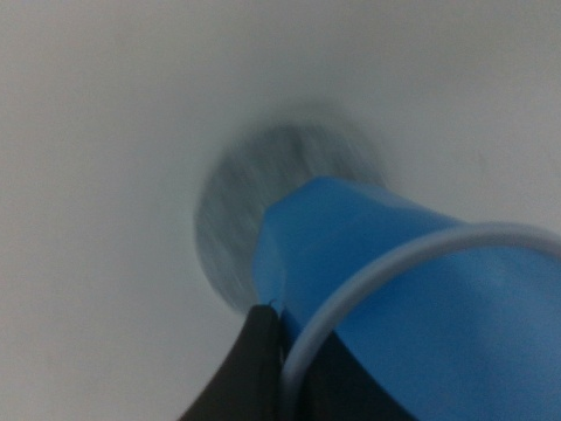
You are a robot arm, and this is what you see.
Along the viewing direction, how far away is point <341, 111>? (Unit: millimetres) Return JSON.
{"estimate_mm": 233}
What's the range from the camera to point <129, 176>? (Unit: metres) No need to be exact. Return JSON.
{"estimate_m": 0.22}
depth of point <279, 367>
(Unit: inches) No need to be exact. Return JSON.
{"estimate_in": 4}
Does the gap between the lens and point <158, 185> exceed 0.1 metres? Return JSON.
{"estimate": true}
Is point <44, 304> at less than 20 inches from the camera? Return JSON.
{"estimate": true}
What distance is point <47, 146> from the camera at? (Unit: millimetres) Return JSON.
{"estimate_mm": 214}
